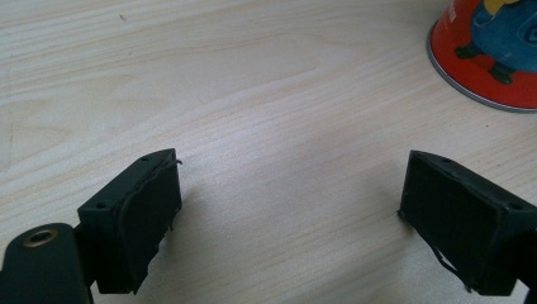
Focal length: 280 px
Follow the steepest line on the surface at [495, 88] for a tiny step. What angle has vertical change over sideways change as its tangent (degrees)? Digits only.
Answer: 89
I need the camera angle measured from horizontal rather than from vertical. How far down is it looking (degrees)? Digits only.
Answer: 62
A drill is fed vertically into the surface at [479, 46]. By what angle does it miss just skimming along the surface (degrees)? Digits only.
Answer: 0
